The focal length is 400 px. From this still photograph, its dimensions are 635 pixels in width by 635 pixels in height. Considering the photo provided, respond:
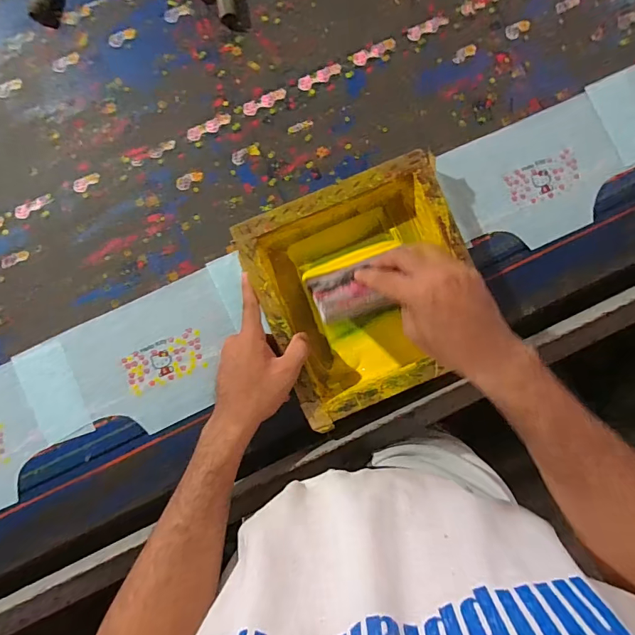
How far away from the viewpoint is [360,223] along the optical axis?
495mm

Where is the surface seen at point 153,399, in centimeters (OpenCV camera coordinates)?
(-19.5, 9.6, 48.5)

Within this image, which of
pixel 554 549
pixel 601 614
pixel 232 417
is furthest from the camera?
pixel 232 417

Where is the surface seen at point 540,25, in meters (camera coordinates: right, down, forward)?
(0.290, -0.380, 0.505)

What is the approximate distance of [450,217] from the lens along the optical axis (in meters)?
0.455

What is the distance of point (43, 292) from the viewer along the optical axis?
0.484 metres

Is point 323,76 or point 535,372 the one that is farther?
point 323,76

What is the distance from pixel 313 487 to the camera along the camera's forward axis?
40.8 cm

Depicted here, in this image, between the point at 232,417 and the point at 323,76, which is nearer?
the point at 232,417

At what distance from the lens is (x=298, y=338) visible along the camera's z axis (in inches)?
17.29

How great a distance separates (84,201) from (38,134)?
0.105 m

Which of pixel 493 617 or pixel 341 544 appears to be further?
pixel 341 544

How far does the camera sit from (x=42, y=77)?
490 millimetres

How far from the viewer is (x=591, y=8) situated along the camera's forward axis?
506 millimetres

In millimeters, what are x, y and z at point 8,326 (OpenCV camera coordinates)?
(-374, 10, 486)

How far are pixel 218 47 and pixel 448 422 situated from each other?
0.626 meters

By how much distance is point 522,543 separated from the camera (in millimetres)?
282

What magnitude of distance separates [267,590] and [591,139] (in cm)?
60.1

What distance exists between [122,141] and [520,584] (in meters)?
0.575

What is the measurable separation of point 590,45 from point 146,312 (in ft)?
2.162

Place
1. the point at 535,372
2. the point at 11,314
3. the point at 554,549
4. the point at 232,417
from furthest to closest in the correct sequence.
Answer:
the point at 11,314
the point at 232,417
the point at 535,372
the point at 554,549

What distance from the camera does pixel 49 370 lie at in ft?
1.568

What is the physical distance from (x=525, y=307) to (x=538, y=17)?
0.379 m
